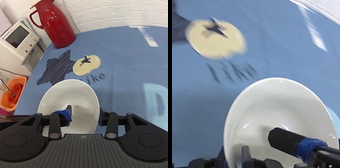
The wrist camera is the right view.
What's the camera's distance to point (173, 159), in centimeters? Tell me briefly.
Point (173, 159) lies at roughly 19.9 cm from the camera.
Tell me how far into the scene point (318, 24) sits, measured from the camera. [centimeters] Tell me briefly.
Measured from the camera, point (318, 24) is 56.8 cm away.
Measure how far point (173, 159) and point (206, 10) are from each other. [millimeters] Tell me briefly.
The actual distance between point (173, 159) and point (206, 10) is close to 292 mm.
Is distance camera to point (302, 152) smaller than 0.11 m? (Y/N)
N.
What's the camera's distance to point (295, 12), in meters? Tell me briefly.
From the lens, point (295, 12) is about 0.527 m away.
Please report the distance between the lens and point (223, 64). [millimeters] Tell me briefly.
The camera is separated from point (223, 64) by 306 mm.
